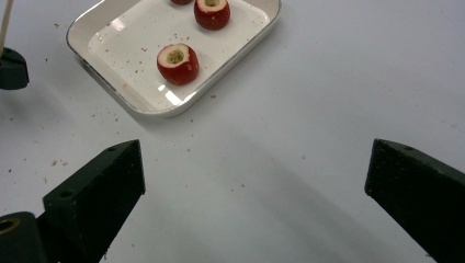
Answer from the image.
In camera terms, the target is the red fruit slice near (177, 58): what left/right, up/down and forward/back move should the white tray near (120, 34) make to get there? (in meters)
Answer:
Right by 0.063 m, down by 0.035 m, back by 0.039 m
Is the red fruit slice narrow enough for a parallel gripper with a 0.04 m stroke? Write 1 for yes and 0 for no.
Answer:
1
